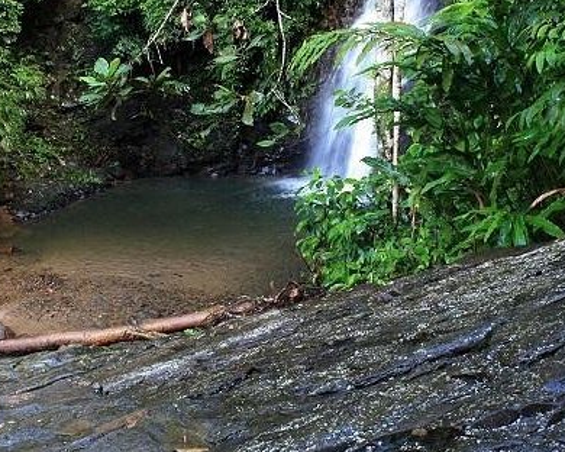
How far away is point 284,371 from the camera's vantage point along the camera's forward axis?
3004 millimetres

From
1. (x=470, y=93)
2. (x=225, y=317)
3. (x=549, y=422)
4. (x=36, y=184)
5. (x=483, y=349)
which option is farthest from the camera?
(x=36, y=184)

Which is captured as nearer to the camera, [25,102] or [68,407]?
[68,407]

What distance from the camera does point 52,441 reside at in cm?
291

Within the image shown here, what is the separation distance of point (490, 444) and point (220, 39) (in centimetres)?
957

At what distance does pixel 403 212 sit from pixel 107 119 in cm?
717

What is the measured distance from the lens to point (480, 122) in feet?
16.1

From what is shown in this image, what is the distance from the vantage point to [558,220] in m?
4.43

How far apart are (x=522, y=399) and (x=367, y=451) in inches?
17.9

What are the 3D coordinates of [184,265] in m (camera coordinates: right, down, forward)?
(-0.96, 0.39, 7.83)

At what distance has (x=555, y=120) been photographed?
377 cm

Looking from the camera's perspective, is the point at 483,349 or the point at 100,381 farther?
the point at 100,381

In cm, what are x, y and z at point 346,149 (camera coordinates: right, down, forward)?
(85, -100, 1036)

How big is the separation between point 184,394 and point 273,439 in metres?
0.72

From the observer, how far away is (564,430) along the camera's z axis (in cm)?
202

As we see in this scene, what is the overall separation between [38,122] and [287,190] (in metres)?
4.00

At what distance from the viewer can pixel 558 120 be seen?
3745 mm

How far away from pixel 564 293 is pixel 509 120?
1515 mm

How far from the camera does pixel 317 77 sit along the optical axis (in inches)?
451

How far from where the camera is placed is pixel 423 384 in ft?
8.25

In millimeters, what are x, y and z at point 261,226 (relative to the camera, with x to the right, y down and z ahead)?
(-239, 6, 9048)

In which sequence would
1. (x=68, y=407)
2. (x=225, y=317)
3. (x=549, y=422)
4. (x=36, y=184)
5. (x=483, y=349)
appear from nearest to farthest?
1. (x=549, y=422)
2. (x=483, y=349)
3. (x=68, y=407)
4. (x=225, y=317)
5. (x=36, y=184)

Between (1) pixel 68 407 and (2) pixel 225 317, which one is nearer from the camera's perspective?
(1) pixel 68 407
